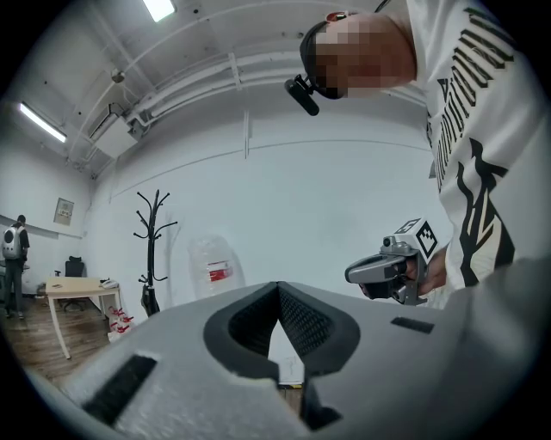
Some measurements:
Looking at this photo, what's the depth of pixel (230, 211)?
39.1 in
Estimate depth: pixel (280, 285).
3.9 in
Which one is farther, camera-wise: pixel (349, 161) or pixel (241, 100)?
pixel (241, 100)
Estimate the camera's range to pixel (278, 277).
33.1 in
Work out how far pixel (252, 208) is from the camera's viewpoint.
38.5 in
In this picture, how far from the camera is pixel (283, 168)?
40.6 in
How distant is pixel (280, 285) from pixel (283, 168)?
41.3 in
